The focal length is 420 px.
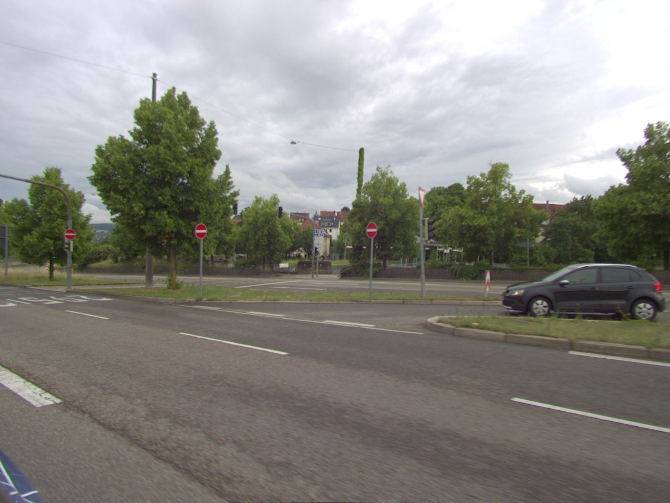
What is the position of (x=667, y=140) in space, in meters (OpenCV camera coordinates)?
(19.19, -6.23, 24.53)

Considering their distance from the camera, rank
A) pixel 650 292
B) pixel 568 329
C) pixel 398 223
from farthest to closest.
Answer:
pixel 398 223
pixel 650 292
pixel 568 329

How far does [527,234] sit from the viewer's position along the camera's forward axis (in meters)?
30.2

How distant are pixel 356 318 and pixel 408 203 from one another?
82.4 ft

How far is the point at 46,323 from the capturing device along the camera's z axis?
1014cm

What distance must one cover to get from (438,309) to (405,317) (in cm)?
251

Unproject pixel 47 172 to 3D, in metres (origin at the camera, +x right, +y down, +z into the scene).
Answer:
(-21.80, -5.82, 31.19)

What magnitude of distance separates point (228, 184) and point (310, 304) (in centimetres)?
942

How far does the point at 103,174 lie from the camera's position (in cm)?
1744

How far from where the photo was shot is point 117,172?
17.5 meters

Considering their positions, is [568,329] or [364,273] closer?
[568,329]

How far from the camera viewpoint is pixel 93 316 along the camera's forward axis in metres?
11.6

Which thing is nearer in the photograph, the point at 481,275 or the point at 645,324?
the point at 645,324

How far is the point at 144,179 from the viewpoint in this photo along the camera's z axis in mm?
19025

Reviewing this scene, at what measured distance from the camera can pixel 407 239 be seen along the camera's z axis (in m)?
35.7

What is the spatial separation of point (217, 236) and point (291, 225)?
25205 mm

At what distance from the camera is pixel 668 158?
24836 millimetres

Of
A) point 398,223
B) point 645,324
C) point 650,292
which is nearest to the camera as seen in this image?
point 645,324

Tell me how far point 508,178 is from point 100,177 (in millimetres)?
26872

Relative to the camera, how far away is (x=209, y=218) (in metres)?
20.1

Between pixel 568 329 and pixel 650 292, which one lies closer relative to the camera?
pixel 568 329

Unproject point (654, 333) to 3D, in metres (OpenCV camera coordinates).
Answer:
(5.93, 1.48, 7.89)

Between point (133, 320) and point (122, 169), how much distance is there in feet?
31.6
